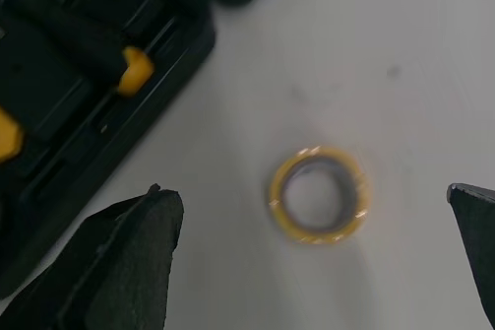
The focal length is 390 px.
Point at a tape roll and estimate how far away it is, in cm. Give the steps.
Location: (343, 167)
Edges: (270, 195), (368, 195)
Span in the image = 368 - 270 = 98 px
Physical span ~ 5.0 cm
Depth = focal length * physical span / span in the image = 390 * 5.0 / 98 = 19.9 cm
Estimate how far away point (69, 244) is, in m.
0.063
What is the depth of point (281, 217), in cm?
18.9
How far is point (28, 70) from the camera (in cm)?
18.8
